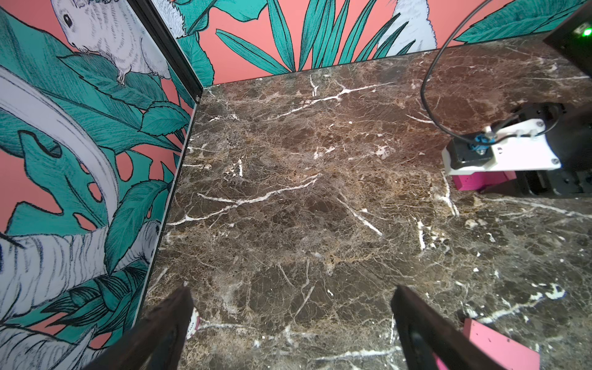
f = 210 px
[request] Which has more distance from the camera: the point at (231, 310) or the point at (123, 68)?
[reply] The point at (123, 68)
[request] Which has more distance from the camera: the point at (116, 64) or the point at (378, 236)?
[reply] The point at (116, 64)
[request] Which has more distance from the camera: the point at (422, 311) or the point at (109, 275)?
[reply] The point at (109, 275)
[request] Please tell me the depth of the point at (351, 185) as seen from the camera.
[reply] 35.1cm
